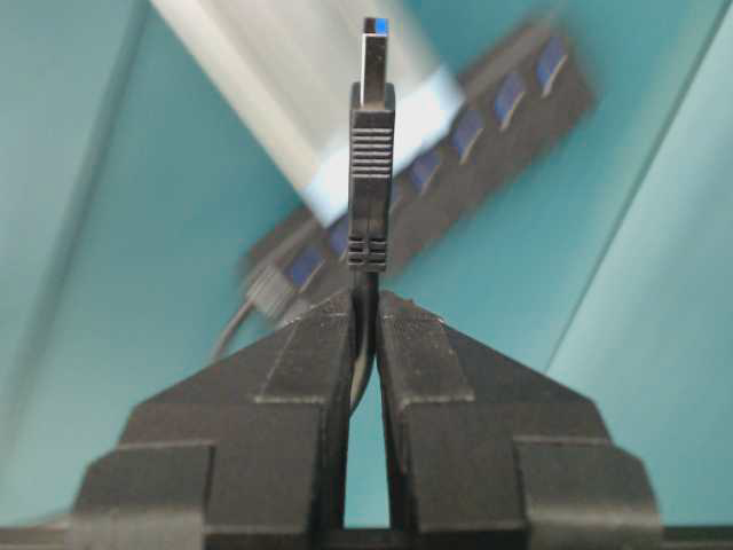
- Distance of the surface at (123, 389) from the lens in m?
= 0.33
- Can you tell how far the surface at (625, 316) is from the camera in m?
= 0.39
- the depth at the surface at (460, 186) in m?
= 0.31
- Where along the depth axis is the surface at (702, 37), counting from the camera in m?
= 0.32
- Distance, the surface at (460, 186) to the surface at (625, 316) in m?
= 0.14
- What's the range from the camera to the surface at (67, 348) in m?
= 0.32
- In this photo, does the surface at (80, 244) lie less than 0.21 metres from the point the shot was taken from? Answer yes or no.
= no
